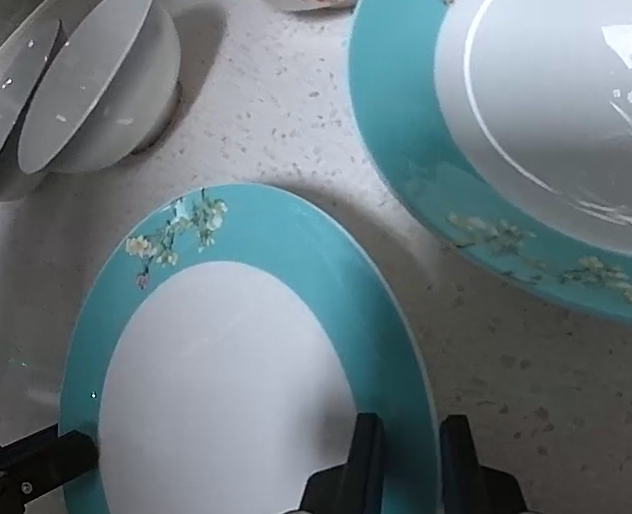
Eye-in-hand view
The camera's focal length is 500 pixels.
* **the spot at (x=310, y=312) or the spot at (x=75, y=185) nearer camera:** the spot at (x=310, y=312)
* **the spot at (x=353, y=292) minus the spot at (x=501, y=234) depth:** 1.1 in
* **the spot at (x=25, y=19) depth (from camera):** 16.1 in
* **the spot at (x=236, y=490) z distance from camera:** 6.4 in
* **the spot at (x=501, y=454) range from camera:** 4.9 in
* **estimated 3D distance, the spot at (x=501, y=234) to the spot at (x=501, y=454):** 2.4 in
